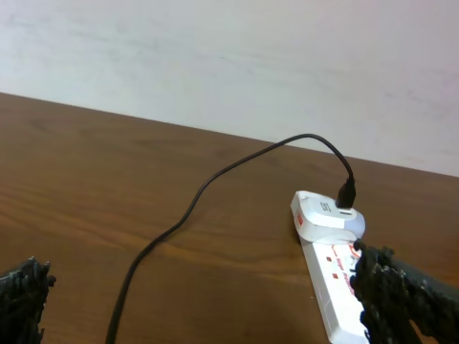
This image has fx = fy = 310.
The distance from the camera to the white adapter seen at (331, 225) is 322 mm.
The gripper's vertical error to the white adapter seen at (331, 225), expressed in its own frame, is 115 mm down.
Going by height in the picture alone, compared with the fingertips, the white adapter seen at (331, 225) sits higher.
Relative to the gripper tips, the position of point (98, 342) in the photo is lower.
